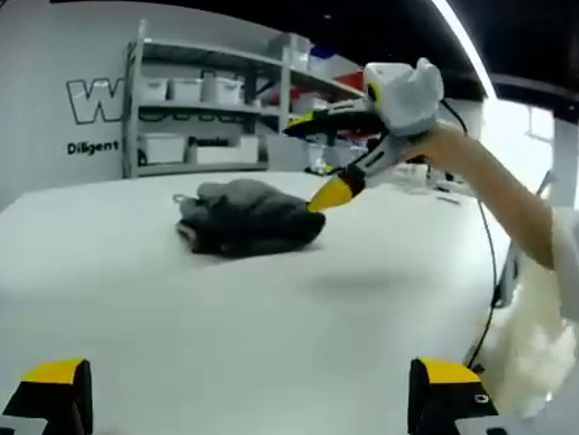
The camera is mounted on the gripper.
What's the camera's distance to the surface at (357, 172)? The range from the camera to the surface at (357, 172) is 28.0 cm.
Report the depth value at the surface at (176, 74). The image puts the surface at (176, 74) at a depth of 249.5 cm.
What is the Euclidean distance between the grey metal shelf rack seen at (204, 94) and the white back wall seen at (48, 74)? Between the grey metal shelf rack seen at (204, 94) and the white back wall seen at (48, 74), the distance is 160.4 cm.
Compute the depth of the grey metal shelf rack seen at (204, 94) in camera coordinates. The grey metal shelf rack seen at (204, 94) lies at roughly 236.1 cm from the camera.
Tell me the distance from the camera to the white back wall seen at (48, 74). The distance between the lens and the white back wall seen at (48, 74) is 156.7 cm.
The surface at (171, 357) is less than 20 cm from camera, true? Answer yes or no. yes
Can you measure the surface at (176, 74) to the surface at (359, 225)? The straight-line distance between the surface at (176, 74) and the surface at (359, 225) is 281.6 cm.
